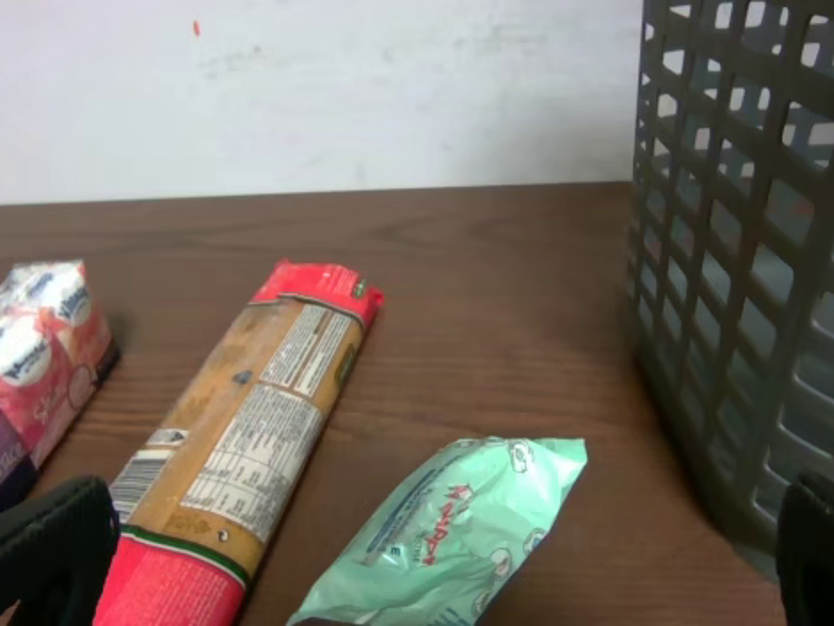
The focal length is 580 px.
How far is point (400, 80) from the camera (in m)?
0.553
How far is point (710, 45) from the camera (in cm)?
20.7
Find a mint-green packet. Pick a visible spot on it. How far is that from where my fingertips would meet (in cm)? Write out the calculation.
Where the fingertips would meet: at (385, 511), depth ~ 9.5 cm
Mint-green packet: at (461, 521), depth ~ 22.6 cm
Forward = object depth - fingertip depth = 22.6 - 9.5 = 13.1 cm
Right of the fingertips ~ 2.8 cm
Down from the fingertips ~ 5.1 cm
Distance = sqrt(forward**2 + right**2 + down**2) = sqrt(13.1**2 + 2.8**2 + 5.1**2) = 14.3 cm
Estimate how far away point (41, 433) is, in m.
0.315
